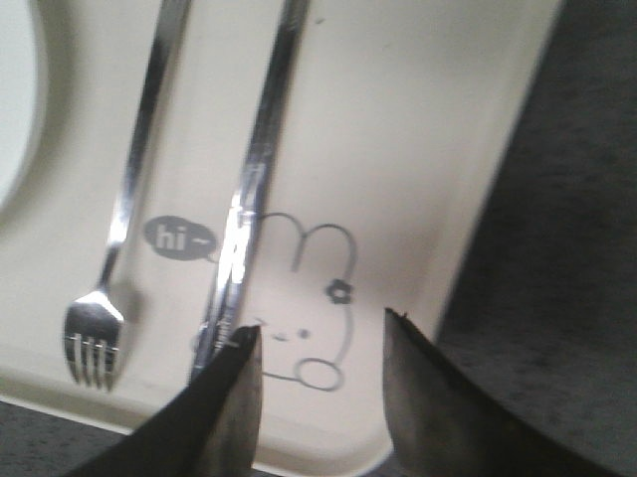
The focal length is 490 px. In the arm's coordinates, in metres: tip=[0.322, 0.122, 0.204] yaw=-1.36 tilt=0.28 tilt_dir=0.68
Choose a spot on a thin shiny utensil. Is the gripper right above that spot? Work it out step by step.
Thin shiny utensil: at (249, 199)
Spot straight below the gripper: (353, 278)
Error right in the picture ~ -0.042 m
Error up in the picture ~ 0.034 m
Picture right, in the arm's axes = (cos(yaw), sin(yaw)) = (cos(-1.36), sin(-1.36)) = (0.209, -0.978)
Picture up, in the arm's axes = (-sin(yaw), cos(yaw)) = (0.978, 0.209)
Move = error right * picture right + error up * picture up = -0.042 * (0.209, -0.978) + 0.034 * (0.978, 0.209) = (0.024, 0.048) m
Goal = tip + move = (0.322, 0.122) + (0.024, 0.048) = (0.346, 0.170) m
Length of the move = sqrt(0.024**2 + 0.048**2) = 0.054 m
Lined up (within 0.02 m)? 0.054 >= 0.02, so no
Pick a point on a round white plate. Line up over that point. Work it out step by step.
Round white plate: at (23, 65)
Spot straight below the gripper: (353, 278)
Error right in the picture ~ -0.122 m
Error up in the picture ~ 0.090 m
Picture right, in the arm's axes = (cos(yaw), sin(yaw)) = (cos(-1.36), sin(-1.36)) = (0.209, -0.978)
Picture up, in the arm's axes = (-sin(yaw), cos(yaw)) = (0.978, 0.209)
Move = error right * picture right + error up * picture up = -0.122 * (0.209, -0.978) + 0.090 * (0.978, 0.209) = (0.063, 0.138) m
Goal = tip + move = (0.322, 0.122) + (0.063, 0.138) = (0.385, 0.260) m
Length of the move = sqrt(0.063**2 + 0.138**2) = 0.152 m
Lined up before moving (within 0.02 m)? 0.152 >= 0.02, so no
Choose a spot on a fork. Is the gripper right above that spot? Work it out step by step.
Fork: at (94, 323)
Spot straight below the gripper: (353, 278)
Error right in the picture ~ -0.104 m
Error up in the picture ~ -0.014 m
Picture right, in the arm's axes = (cos(yaw), sin(yaw)) = (cos(-1.36), sin(-1.36)) = (0.209, -0.978)
Picture up, in the arm's axes = (-sin(yaw), cos(yaw)) = (0.978, 0.209)
Move = error right * picture right + error up * picture up = -0.104 * (0.209, -0.978) + (-0.014) * (0.978, 0.209) = (-0.035, 0.099) m
Goal = tip + move = (0.322, 0.122) + (-0.035, 0.099) = (0.287, 0.221) m
Length of the move = sqrt((-0.035)**2 + 0.099**2) = 0.105 m
Lined up (within 0.02 m)? 0.105 >= 0.02, so no
